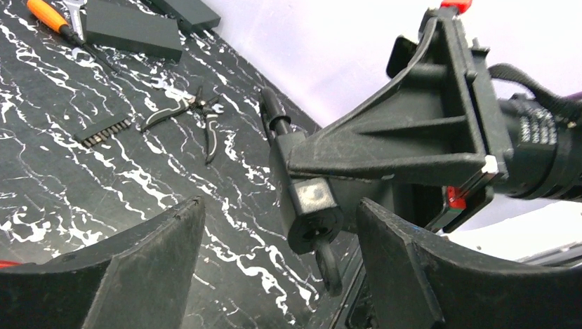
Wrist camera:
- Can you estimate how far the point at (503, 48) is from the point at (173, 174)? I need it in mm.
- ~564 millimetres
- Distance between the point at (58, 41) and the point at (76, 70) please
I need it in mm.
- ~69 millimetres
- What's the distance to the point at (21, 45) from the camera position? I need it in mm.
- ~444 millimetres
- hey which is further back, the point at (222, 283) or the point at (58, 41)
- the point at (58, 41)
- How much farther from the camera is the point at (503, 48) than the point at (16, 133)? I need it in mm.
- ~132 millimetres
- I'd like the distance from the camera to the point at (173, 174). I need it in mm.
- ~447 millimetres
